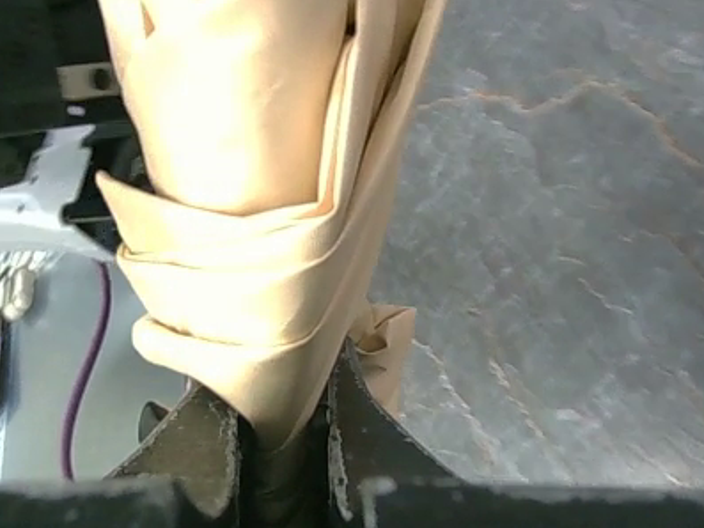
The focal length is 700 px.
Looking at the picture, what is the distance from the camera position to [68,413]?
0.61 meters

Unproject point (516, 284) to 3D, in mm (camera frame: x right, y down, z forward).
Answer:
(79, 10, 343)

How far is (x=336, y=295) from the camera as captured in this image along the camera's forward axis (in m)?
0.10

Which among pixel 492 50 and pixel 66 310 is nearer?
pixel 492 50

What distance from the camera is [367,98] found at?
0.09m

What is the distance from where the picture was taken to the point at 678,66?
1.070ft

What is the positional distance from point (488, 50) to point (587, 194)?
0.13 meters

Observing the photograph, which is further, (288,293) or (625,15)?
(625,15)

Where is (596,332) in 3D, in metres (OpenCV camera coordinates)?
(0.105, 0.029, 0.306)

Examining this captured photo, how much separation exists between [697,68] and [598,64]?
0.165ft

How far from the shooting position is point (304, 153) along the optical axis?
0.09 meters

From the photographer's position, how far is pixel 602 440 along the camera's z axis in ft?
0.94

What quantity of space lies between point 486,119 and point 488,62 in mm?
40

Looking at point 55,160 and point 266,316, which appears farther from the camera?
point 55,160

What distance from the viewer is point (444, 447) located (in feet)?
1.11

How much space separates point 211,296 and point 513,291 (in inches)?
10.49

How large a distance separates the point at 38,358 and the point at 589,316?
1.955 ft

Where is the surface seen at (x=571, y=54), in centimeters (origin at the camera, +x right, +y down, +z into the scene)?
(11.4, -10.9, 37.1)

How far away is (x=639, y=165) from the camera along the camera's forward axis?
322mm

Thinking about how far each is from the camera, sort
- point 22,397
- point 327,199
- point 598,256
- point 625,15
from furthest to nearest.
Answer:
point 22,397, point 625,15, point 598,256, point 327,199

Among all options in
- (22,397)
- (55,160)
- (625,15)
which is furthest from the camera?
(22,397)

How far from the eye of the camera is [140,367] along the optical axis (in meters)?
0.56
